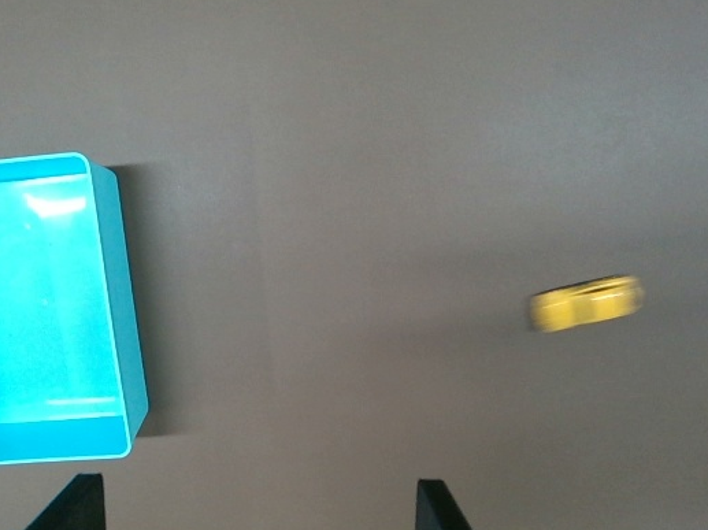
Operator: Seen from the wrist camera, is moving the car toward the teal bin at (126,318) a move to the right or to the left? Return JSON.
Robot: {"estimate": "left"}
Operator: Is the width of the car shorter than 9 centimeters? Return JSON.
Robot: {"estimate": true}
